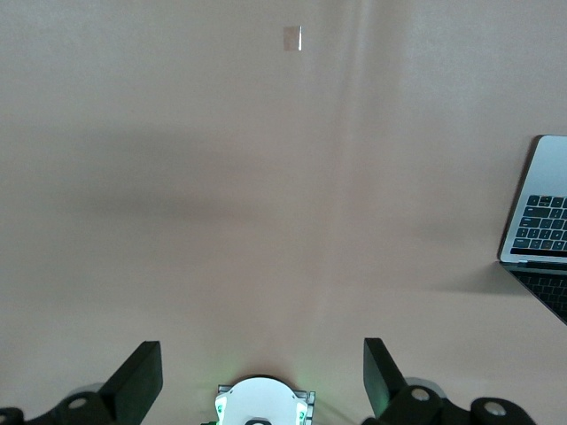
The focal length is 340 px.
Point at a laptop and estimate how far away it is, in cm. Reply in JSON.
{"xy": [532, 252], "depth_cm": 56.8}
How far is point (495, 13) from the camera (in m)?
0.447
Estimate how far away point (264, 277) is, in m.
0.596
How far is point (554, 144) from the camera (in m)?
0.501
